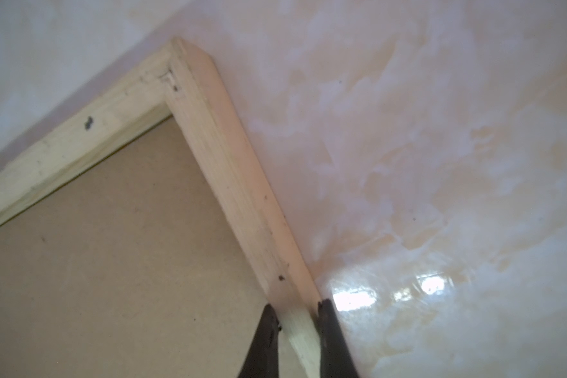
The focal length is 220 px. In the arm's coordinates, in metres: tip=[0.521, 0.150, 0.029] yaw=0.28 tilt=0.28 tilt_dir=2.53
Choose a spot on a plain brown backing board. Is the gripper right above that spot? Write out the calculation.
Plain brown backing board: pixel (128, 296)
Spot straight below the gripper: (299, 290)
Error right in the picture ≈ -0.096 m
Error up in the picture ≈ -0.011 m
Picture right, in the arm's axes = (cos(yaw), sin(yaw)) = (cos(0.28), sin(0.28)) = (0.961, 0.276)
Picture up, in the arm's axes = (-sin(yaw), cos(yaw)) = (-0.276, 0.961)
Move = error right × picture right + error up × picture up = -0.096 × (0.961, 0.276) + (-0.011) × (-0.276, 0.961) = (-0.089, -0.037) m
New position = tip + move = (0.521, 0.150) + (-0.089, -0.037) = (0.432, 0.113) m
Length of the move = √((-0.089)² + (-0.037)²) = 0.096 m
Lined up (within 0.02 m)? 0.096 ≥ 0.02, so no
